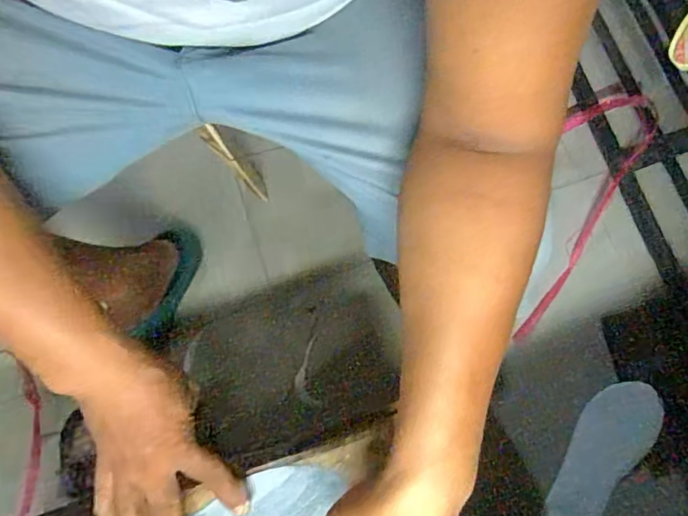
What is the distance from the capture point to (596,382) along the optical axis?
84.6 centimetres

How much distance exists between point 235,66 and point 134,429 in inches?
11.62

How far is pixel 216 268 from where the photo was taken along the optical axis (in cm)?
95.4

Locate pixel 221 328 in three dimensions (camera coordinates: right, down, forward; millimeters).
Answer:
(-202, 119, 937)

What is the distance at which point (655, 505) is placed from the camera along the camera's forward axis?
2.311 ft

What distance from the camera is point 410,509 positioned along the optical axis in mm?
308

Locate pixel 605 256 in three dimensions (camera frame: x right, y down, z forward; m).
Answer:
(0.475, -0.002, 0.864)

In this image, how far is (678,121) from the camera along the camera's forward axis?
2.491 feet

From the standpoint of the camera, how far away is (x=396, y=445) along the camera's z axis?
322 mm

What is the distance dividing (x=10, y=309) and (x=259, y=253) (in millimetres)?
576

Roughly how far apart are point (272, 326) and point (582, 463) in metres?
0.581

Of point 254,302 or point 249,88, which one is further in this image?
point 254,302

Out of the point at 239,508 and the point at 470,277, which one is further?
the point at 239,508

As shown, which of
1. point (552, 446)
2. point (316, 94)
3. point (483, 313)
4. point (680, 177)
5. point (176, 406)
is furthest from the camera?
point (552, 446)

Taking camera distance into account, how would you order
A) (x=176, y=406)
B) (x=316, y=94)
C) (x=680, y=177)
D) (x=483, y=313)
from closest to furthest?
(x=483, y=313) < (x=316, y=94) < (x=176, y=406) < (x=680, y=177)

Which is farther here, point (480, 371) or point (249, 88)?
point (249, 88)

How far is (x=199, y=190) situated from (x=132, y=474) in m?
0.589

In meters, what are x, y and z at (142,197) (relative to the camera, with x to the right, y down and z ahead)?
(-0.335, -0.107, 0.936)

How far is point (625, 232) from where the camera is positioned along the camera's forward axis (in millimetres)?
833

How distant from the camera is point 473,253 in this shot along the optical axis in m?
0.304

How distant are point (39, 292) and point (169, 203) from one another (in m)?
0.559

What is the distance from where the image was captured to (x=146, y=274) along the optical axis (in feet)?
2.889

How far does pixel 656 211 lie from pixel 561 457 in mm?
457
